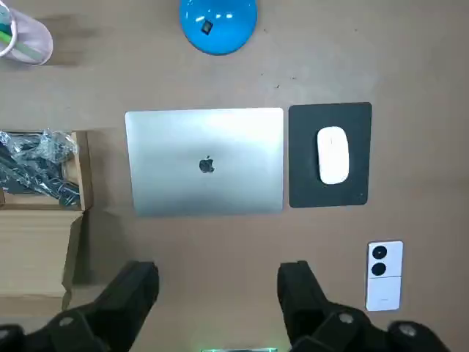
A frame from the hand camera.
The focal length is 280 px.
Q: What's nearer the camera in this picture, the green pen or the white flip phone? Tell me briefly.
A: The nearer one is the green pen.
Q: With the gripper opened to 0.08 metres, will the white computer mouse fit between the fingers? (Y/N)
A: Y
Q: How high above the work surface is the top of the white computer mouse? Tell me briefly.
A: It reaches 0.025 metres.
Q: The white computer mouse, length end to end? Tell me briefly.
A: Estimated 0.114 metres.
